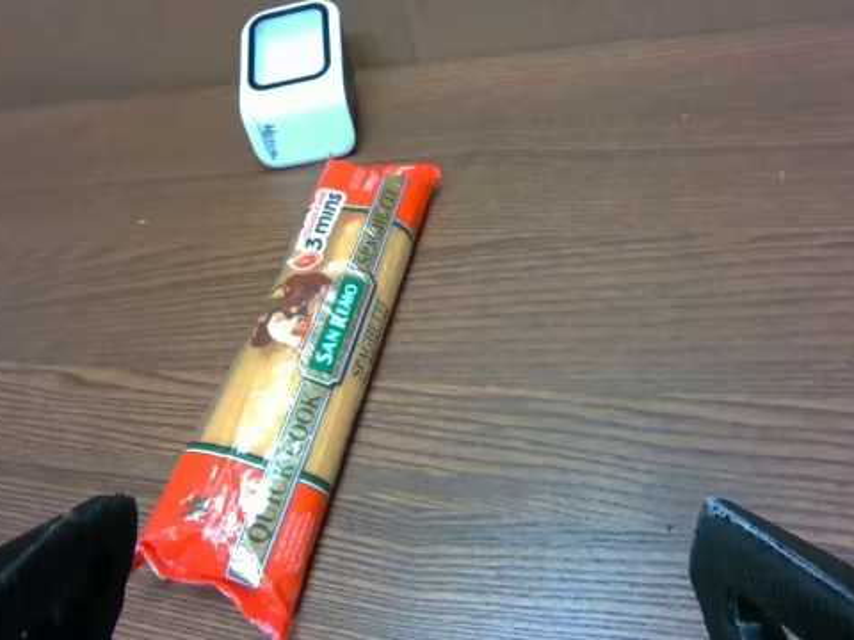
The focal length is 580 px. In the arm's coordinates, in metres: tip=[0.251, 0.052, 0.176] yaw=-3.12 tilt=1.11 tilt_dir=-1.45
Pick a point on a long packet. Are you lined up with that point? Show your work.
Long packet: pixel (230, 532)
Spot straight below the gripper: below the image
Offset right in the image ≈ -0.114 m
Offset up in the image ≈ 0.054 m
Image right, in the arm's axes = (cos(yaw), sin(yaw)) = (cos(-3.12), sin(-3.12)) = (-1.000, -0.022)
Image up, in the arm's axes = (-sin(yaw), cos(yaw)) = (0.022, -1.000)
Move = offset right × image right + offset up × image up = -0.114 × (-1.000, -0.022) + 0.054 × (0.022, -1.000) = (0.115, -0.051) m
New position = tip + move = (0.251, 0.052) + (0.115, -0.051) = (0.366, 0.001) m
Length of the move = √(0.115² + (-0.051)²) = 0.126 m
Lined up (within 0.02 m)? 0.126 ≥ 0.02, so no
